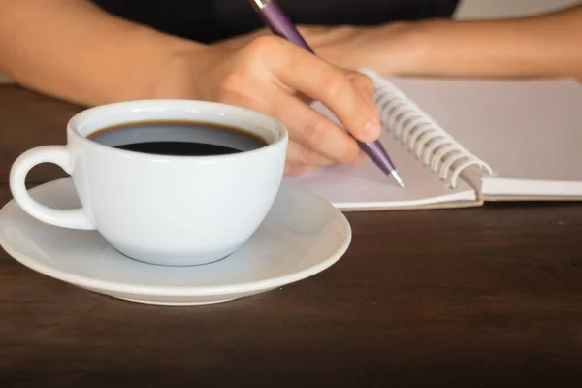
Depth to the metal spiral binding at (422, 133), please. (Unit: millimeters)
673 millimeters
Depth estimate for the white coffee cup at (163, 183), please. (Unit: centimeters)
47 centimeters
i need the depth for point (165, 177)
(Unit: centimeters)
47 centimeters
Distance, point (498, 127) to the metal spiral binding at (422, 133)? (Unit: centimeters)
6 centimeters
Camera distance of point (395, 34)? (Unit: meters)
0.84 meters
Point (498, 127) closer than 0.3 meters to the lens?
no
